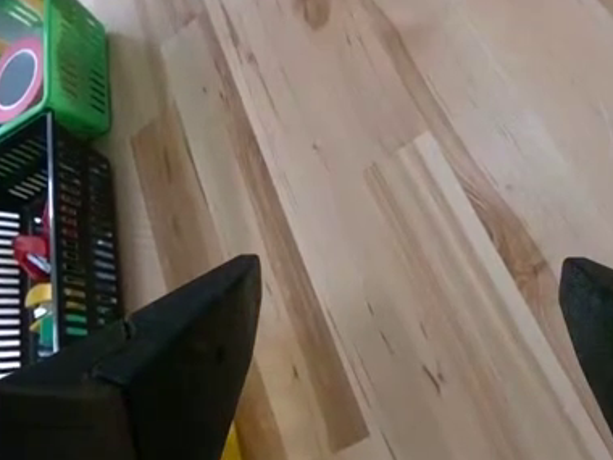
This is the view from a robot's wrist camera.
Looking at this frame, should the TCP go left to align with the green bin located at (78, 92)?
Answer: yes
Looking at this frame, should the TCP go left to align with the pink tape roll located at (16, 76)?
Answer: yes
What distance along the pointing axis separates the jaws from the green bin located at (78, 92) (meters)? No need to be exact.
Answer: about 0.23 m
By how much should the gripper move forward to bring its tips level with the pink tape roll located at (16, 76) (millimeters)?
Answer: about 241 mm
